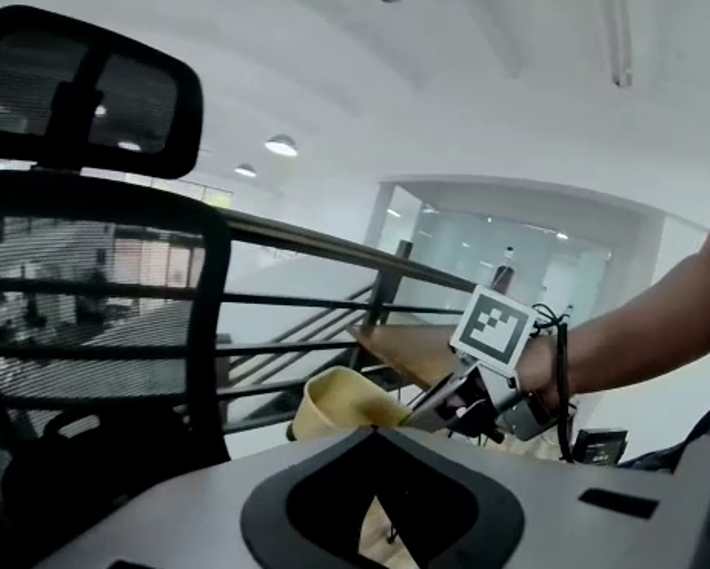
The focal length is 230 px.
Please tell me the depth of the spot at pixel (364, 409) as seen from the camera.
0.9 feet
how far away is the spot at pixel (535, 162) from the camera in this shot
5.9 feet
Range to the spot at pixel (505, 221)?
11.7 feet
